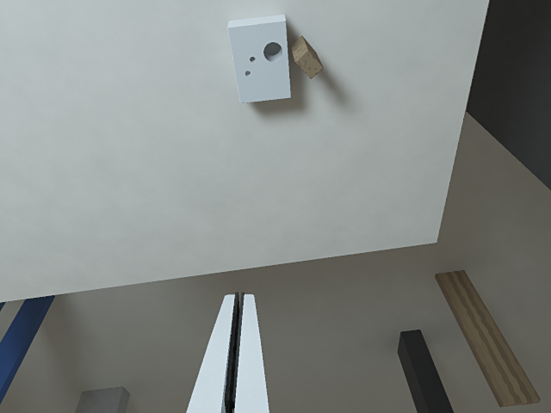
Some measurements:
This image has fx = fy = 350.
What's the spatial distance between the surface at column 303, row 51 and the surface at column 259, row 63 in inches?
2
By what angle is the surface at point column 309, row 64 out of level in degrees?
0
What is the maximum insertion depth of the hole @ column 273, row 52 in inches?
1
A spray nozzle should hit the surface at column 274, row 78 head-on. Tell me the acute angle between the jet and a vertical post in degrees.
0
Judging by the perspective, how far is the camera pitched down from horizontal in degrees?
50
